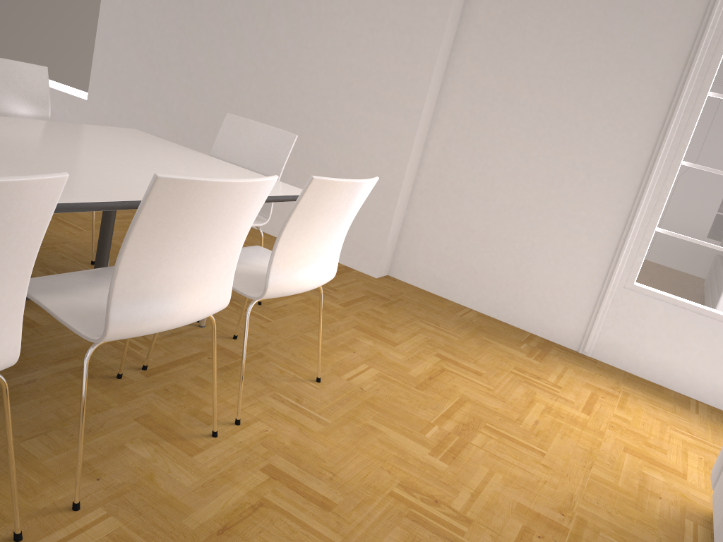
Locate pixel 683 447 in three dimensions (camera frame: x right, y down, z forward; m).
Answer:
(1.56, 0.92, 3.03)

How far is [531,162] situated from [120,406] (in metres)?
2.92

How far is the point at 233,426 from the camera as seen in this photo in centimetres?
221

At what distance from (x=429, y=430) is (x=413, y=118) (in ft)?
7.62

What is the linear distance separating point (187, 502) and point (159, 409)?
0.49 m

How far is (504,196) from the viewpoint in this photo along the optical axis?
414 cm

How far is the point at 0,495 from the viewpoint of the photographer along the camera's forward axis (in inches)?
64.2

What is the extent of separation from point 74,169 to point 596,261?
3.03m

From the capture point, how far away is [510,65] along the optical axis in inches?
159

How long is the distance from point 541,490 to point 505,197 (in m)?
2.22

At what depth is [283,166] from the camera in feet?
10.5

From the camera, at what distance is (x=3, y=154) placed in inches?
82.3

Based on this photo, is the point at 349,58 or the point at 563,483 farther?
the point at 349,58

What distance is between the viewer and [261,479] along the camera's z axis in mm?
1968

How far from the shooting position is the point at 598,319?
154 inches

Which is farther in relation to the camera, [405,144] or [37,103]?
[405,144]

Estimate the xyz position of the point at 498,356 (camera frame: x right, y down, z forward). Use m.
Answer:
(0.78, 0.56, 3.57)

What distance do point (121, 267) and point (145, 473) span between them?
695 mm

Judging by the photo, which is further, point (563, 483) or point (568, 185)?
point (568, 185)

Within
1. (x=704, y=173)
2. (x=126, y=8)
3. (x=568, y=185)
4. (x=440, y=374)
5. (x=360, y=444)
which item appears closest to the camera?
(x=360, y=444)

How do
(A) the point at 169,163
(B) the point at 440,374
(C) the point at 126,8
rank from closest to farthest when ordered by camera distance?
(A) the point at 169,163
(B) the point at 440,374
(C) the point at 126,8

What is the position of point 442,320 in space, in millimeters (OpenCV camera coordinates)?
(507, 394, 3923)

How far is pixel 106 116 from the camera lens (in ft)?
18.2
